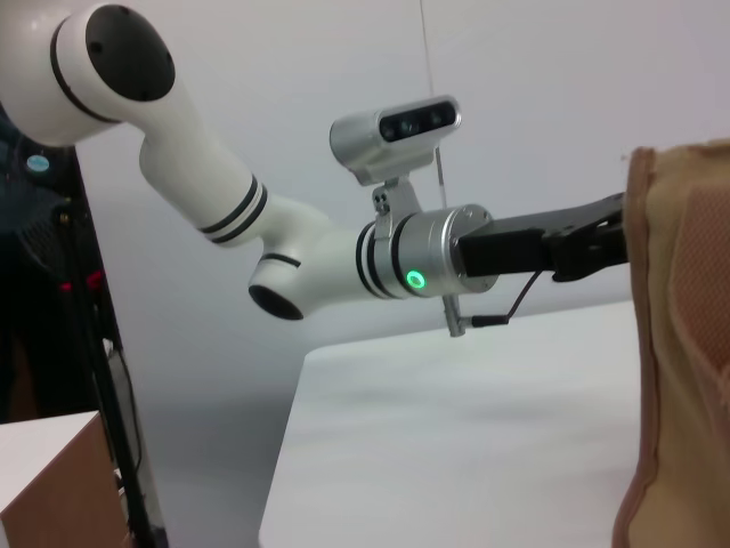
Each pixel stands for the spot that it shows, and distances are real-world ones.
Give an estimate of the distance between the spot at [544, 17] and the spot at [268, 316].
19.0 inches

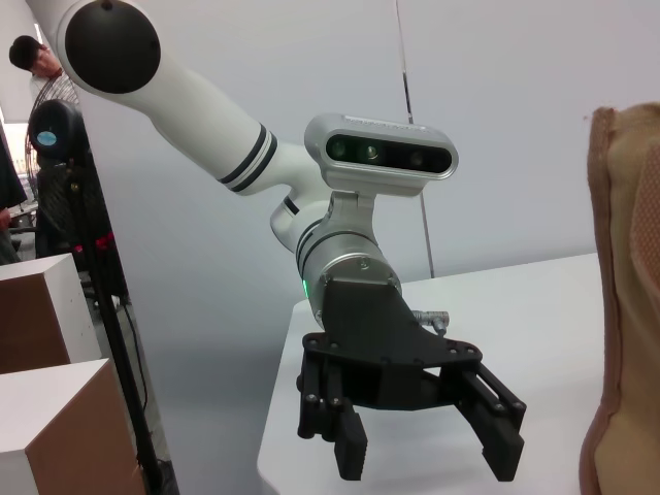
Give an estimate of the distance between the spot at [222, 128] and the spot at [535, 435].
13.7 inches

